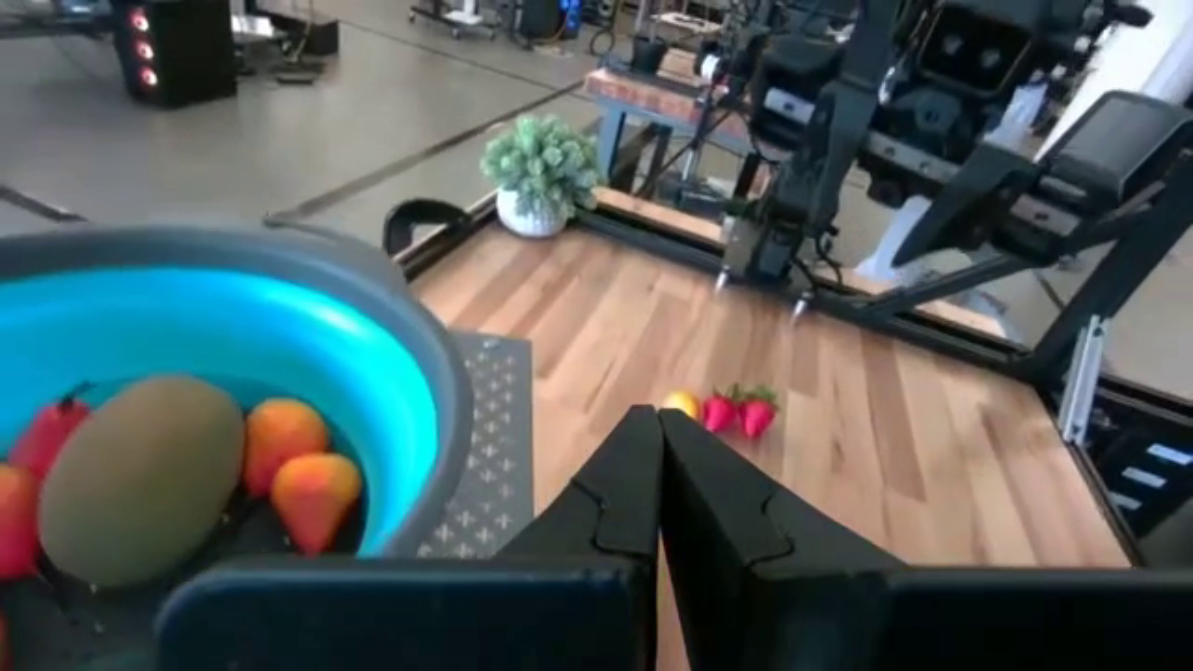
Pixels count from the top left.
> After the wrist spins the camera 360 degrees about its viewing axis, where does the orange-yellow fruit at x=287, y=429 appear, right or left?
Left.
> If you had to point to where the orange-and-yellow pear-shaped toy fruit at x=317, y=483 isn't, would you point right or left of centre?
Right.
> Assuming x increases rightward, does the teal bowl at x=274, y=314 have a larger x-coordinate than the image's centre pixel?
No.
> If you push the orange-yellow fruit at x=287, y=429 toward the centre of the photo, on which side of it are you, left or right?
Left.
